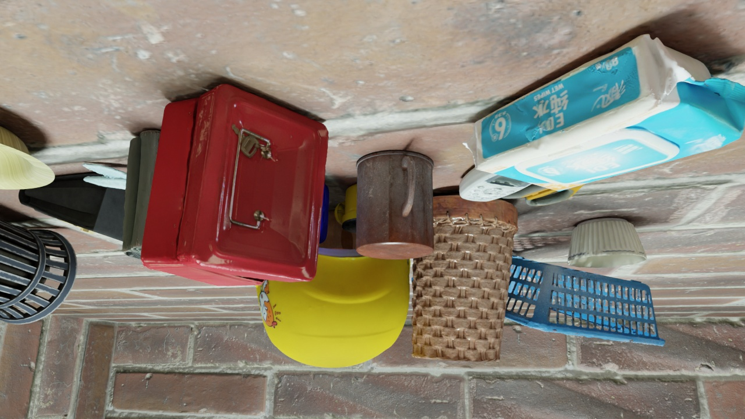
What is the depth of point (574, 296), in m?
0.855
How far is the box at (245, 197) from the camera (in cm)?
48.8
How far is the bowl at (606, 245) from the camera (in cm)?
85.1
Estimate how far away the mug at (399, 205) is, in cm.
59.1
